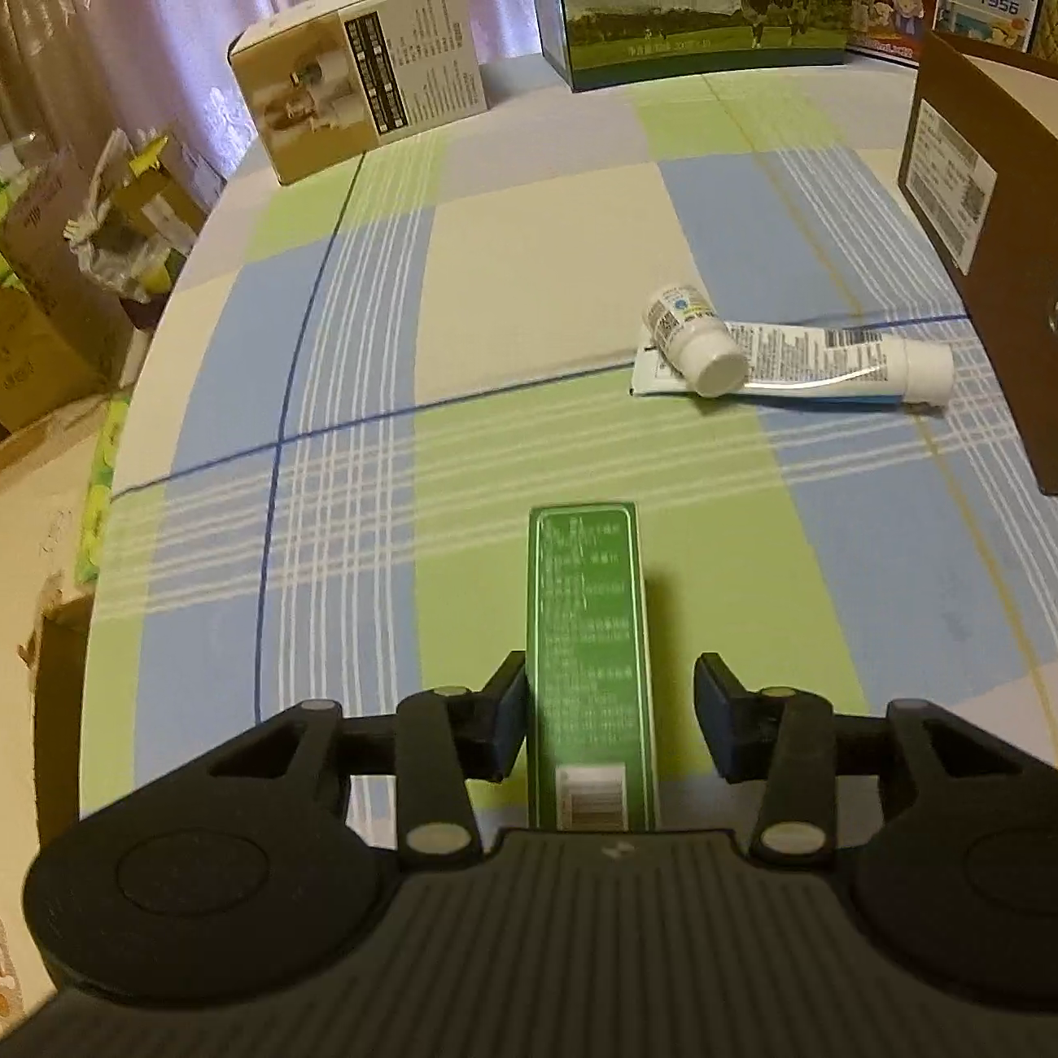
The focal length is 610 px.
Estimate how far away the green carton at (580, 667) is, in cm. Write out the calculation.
Physical span ≈ 2.9 cm
Edge pixels: (527, 670), (649, 665)
Span in pixels = √((649 - 527)² + (670 - 665)²) = 122 px
Distance from the camera = focal length × physical span / span in pixels = 610 × 2.9 / 122 = 14.5 cm
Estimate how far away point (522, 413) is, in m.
0.257
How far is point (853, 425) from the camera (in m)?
0.243
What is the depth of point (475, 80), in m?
0.383
